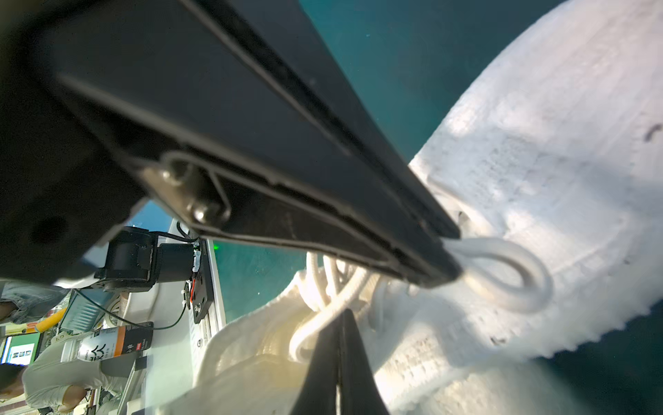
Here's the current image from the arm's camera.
Operator: is the spot at pixel (505, 246) closer than 5 cm to the camera
Robot: No
Operator: From the viewpoint of this shot, is the spot at pixel (324, 358) under 10 cm away?
Robot: Yes
Operator: Which of the spot at pixel (124, 256) and the spot at pixel (517, 373) is at the greater distance from the camera? Answer in a sentence.
Robot: Between the spot at pixel (124, 256) and the spot at pixel (517, 373), the more distant from the lens is the spot at pixel (124, 256).
Operator: quick q: the spot at pixel (576, 211) under 3 cm from the cam?
Robot: No
Operator: The spot at pixel (204, 196) — depth? Answer in a sentence.
Robot: In this image, the depth of the spot at pixel (204, 196) is roughly 6.5 cm.
Operator: Depth to the spot at pixel (499, 232), please. Tell me briefly.
Robot: The spot at pixel (499, 232) sits 8.4 cm from the camera.
Operator: What's the spatial distance between the spot at pixel (576, 211) and the spot at pixel (517, 373)? Answer in a sentence.
Robot: The real-world distance between the spot at pixel (576, 211) and the spot at pixel (517, 373) is approximately 7.2 cm.
